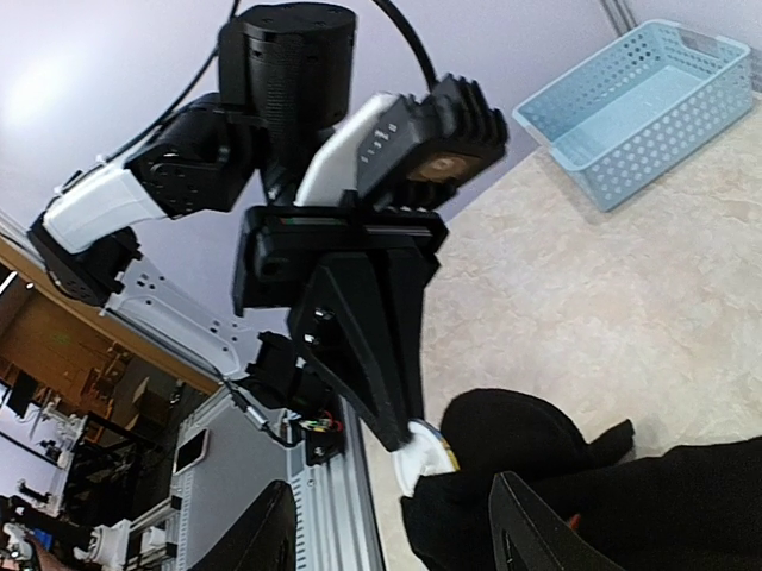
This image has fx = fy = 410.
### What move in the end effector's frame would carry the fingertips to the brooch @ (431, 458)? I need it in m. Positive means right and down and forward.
(+0.016, +0.027, +0.036)

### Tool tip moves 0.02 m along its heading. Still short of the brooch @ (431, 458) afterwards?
Yes

